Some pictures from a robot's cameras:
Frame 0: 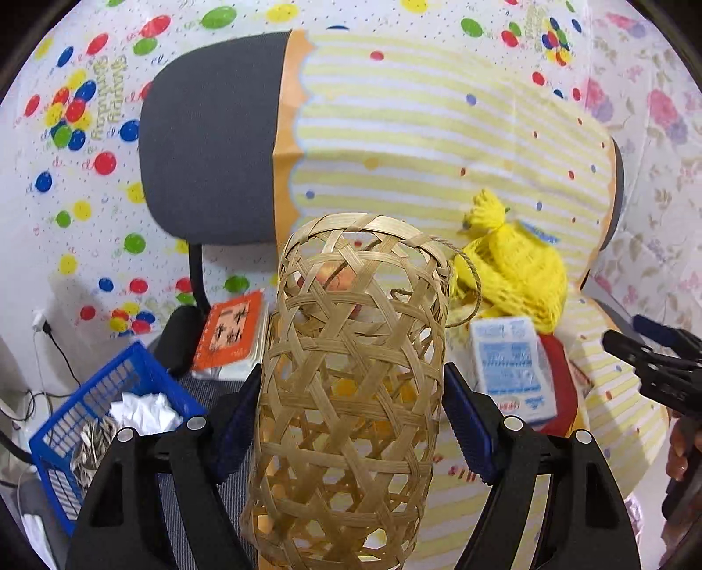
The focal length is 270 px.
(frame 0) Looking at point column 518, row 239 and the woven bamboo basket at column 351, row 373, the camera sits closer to the woven bamboo basket at column 351, row 373.
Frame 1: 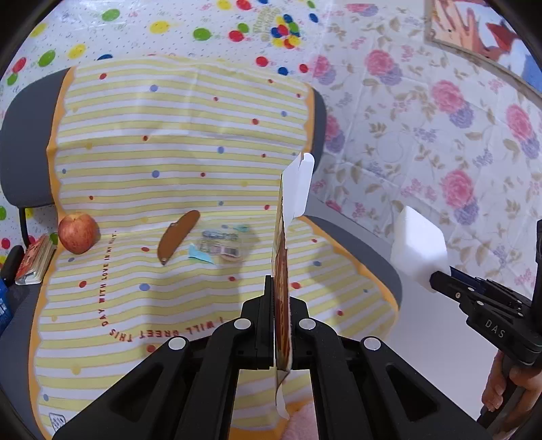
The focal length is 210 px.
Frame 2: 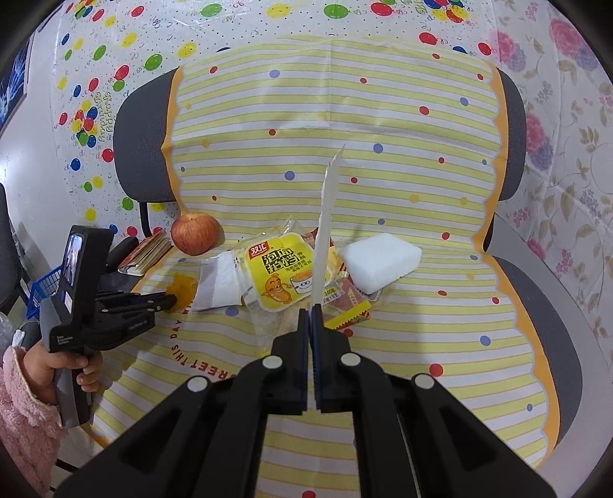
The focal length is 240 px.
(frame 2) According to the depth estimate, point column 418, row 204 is 33.2 centimeters from the camera.
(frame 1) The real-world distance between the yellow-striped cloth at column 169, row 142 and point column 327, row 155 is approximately 56.8 centimeters.
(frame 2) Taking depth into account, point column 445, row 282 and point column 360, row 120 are 25.3 centimeters apart.
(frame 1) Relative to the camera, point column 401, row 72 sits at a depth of 41.7 centimeters.
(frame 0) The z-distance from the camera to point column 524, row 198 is 30.3 centimeters.
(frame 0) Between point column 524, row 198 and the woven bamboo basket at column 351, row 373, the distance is 35.9 centimeters.
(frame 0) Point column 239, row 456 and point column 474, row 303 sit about 29.3 centimeters from each other.
